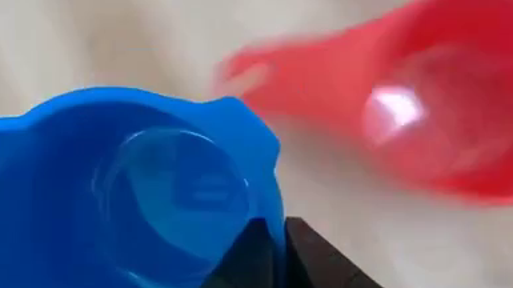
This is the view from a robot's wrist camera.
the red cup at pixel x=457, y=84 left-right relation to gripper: right
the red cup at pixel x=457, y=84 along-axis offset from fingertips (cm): 11.0
